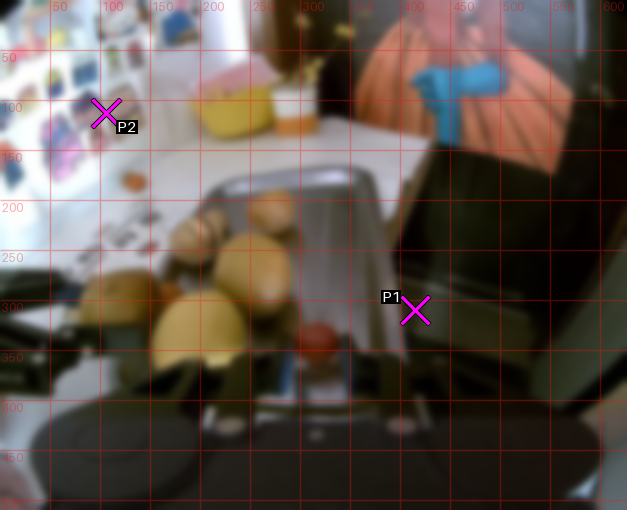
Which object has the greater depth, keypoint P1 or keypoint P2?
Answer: keypoint P1
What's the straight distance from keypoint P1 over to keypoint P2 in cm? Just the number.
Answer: 103.5
